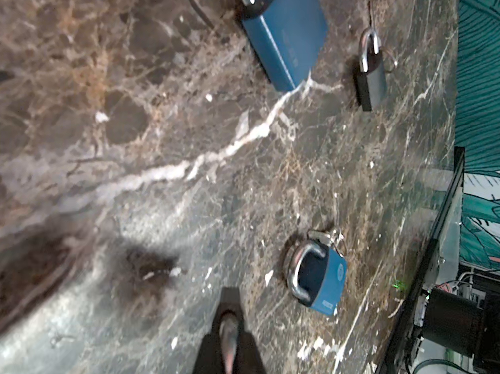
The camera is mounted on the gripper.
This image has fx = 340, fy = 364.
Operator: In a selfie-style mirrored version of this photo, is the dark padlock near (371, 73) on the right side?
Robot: no
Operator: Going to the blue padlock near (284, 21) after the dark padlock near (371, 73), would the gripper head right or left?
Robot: left
